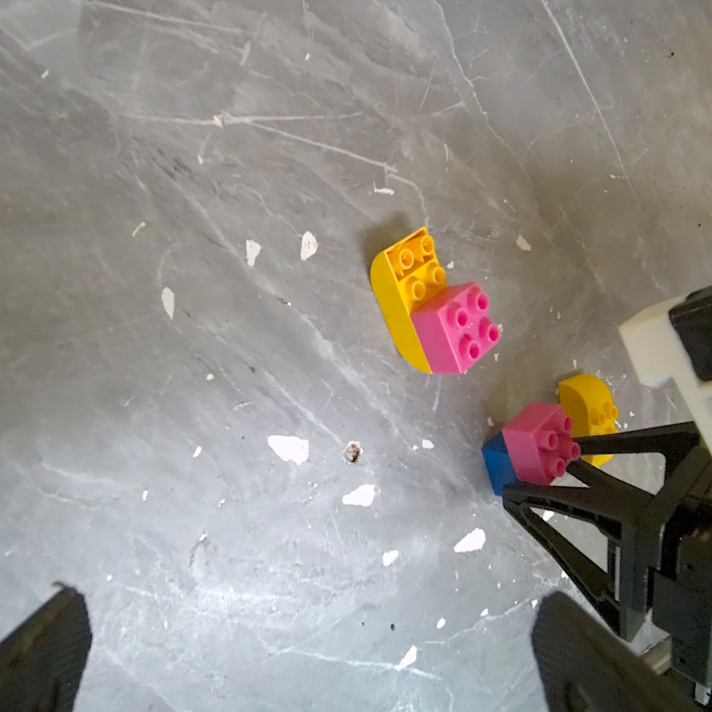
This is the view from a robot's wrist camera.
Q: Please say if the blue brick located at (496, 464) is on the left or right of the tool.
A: Right.
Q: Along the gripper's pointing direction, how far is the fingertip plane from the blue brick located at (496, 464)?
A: About 15.7cm.
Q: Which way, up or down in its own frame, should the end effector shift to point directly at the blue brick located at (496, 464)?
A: Down.
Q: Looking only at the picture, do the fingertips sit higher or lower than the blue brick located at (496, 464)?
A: Lower.
